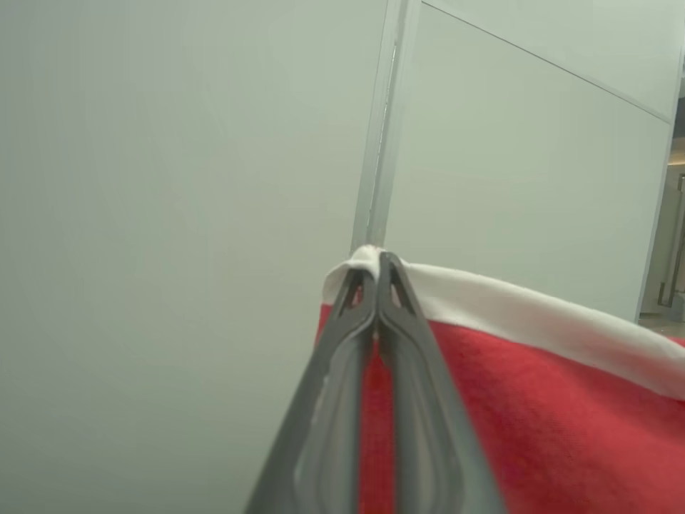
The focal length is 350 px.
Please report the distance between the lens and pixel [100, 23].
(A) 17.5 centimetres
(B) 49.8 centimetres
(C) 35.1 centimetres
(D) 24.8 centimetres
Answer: B
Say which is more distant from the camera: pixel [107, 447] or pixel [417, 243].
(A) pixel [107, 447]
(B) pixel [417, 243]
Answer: B
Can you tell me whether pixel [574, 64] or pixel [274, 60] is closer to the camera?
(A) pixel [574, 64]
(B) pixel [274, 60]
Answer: B
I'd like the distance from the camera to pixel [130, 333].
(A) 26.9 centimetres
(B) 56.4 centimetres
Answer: B
